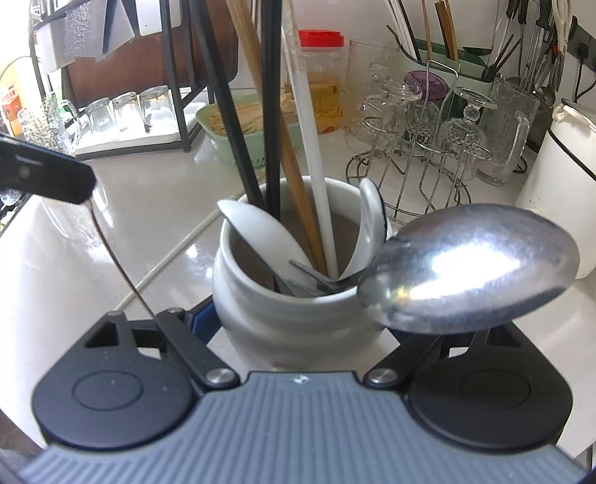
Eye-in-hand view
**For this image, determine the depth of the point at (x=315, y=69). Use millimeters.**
363 millimeters

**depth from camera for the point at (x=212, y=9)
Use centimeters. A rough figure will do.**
31 centimeters

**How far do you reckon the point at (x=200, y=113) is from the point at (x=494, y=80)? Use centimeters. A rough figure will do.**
44 centimeters

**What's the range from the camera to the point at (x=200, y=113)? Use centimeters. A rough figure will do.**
35 centimeters

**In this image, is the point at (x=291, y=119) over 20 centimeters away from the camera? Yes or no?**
Yes

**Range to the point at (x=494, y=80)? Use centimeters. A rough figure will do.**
30 centimeters

